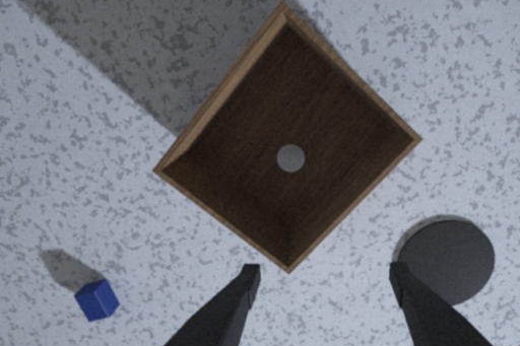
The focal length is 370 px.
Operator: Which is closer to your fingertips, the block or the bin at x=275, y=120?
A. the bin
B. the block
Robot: A
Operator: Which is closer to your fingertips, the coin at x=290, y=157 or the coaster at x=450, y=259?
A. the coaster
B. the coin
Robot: B
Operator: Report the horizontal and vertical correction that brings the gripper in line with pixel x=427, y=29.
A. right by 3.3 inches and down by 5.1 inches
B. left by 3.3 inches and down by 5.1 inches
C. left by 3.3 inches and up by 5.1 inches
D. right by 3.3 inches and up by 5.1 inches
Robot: D
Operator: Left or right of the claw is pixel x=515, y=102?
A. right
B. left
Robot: A
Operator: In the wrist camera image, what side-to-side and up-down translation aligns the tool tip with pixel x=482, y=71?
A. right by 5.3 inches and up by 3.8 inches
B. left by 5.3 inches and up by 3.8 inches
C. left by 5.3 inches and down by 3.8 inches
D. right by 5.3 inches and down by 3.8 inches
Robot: A
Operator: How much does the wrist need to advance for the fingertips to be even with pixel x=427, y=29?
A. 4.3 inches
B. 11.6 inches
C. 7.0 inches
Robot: C
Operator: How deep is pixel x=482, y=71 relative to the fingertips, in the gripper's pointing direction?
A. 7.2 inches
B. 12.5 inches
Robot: A
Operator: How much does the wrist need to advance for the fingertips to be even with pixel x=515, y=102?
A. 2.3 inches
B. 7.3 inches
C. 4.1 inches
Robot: B
